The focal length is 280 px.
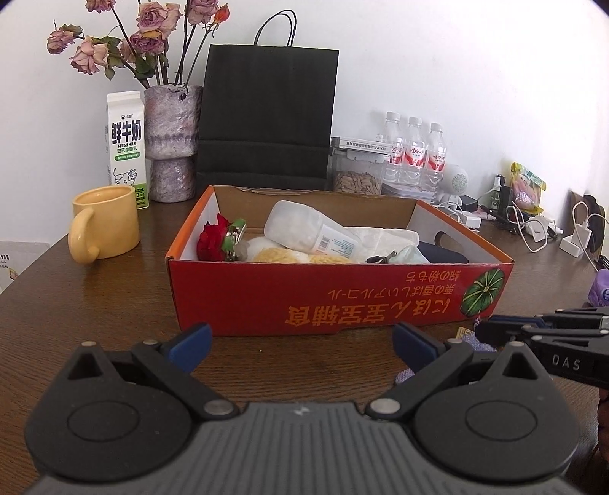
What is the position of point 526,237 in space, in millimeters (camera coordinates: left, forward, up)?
(-616, 601, 47)

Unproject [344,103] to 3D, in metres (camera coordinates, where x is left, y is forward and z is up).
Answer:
(-0.097, 0.586, 0.348)

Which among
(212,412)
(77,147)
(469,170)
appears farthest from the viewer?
(469,170)

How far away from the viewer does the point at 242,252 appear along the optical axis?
24.9cm

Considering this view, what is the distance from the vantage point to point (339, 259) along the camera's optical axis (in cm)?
26.5

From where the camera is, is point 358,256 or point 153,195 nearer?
point 358,256

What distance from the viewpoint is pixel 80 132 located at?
20.19 inches

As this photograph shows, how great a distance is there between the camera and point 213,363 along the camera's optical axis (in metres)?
0.192

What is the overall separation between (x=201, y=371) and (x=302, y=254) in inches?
4.90

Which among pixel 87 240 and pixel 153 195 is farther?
pixel 153 195

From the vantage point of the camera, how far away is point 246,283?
7.70 inches

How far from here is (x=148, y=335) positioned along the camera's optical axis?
0.206 metres

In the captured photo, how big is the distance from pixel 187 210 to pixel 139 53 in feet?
1.117

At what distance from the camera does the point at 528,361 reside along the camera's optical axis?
0.067 metres

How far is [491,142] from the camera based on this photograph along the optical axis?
2.153 ft

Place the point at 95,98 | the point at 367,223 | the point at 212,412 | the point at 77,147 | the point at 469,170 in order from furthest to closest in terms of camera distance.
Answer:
the point at 469,170 > the point at 77,147 > the point at 95,98 > the point at 367,223 > the point at 212,412

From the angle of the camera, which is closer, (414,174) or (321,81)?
(321,81)

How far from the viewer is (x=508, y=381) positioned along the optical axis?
0.187 feet

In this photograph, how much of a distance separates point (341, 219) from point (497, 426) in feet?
1.308

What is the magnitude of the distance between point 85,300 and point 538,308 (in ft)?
1.829

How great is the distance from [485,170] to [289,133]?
0.601 m

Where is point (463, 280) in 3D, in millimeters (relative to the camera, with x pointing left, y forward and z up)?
(-148, 231, -24)

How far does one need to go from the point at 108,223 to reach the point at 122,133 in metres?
0.227
